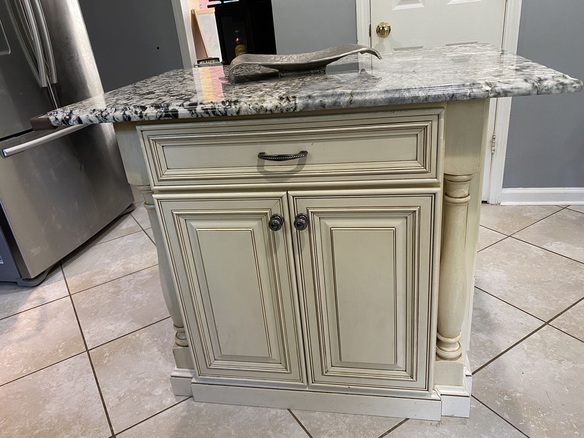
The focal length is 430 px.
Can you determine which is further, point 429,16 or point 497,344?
point 429,16

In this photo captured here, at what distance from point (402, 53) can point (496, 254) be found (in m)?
1.11

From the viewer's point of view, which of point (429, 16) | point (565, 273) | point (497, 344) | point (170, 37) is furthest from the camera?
point (170, 37)

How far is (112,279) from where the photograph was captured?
2.18 meters

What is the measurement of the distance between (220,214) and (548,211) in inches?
81.6

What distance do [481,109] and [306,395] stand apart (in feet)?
3.03

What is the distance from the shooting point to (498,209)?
2471 mm

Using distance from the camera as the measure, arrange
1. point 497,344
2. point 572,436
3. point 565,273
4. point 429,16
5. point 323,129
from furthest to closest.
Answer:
point 429,16 > point 565,273 > point 497,344 > point 572,436 > point 323,129

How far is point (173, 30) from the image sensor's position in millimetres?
3535

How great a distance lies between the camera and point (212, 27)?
4875mm

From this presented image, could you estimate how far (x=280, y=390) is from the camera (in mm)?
1316

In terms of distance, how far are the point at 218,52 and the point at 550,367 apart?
4.73 meters

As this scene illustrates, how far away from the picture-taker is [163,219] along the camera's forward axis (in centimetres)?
111

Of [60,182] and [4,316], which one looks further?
[60,182]

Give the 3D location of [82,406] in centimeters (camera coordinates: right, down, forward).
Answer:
(-69, 62, 143)

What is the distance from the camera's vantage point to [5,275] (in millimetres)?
2150

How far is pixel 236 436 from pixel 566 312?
1.28 meters

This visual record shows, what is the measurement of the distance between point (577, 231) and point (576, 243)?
0.44 ft

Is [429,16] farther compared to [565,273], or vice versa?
[429,16]

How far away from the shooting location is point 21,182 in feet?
6.81

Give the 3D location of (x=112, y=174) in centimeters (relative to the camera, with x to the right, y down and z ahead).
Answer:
(-114, -28, 274)

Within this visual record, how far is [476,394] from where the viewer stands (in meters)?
1.33

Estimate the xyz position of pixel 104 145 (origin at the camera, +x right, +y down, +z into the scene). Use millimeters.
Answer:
(-1159, -457, 2684)
